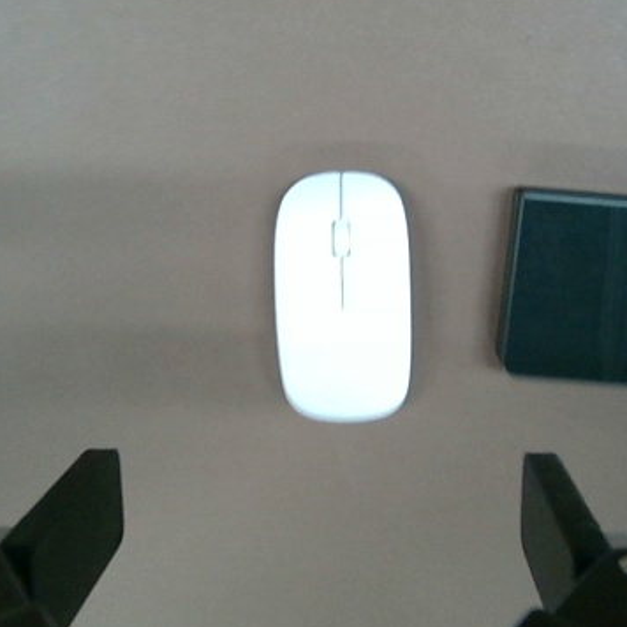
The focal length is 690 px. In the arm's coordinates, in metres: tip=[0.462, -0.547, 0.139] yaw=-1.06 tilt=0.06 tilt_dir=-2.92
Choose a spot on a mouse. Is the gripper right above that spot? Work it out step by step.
Mouse: pixel (342, 238)
Spot straight below the gripper: (346, 339)
Offset right in the picture: about 0.000 m
Offset up in the picture: about 0.043 m
Picture right, in the arm's axes = (cos(yaw), sin(yaw)) = (cos(-1.06), sin(-1.06)) = (0.489, -0.872)
Picture up, in the arm's axes = (-sin(yaw), cos(yaw)) = (0.872, 0.489)
Move = offset right * picture right + offset up * picture up = 0.000 * (0.489, -0.872) + 0.043 * (0.872, 0.489) = (0.037, 0.021) m
Goal = tip + move = (0.462, -0.547) + (0.037, 0.021) = (0.499, -0.526) m
Length of the move = sqrt(0.037^2 + 0.021^2) = 0.043 m
Lined up (within 0.02 m)? 0.043 >= 0.02, so no
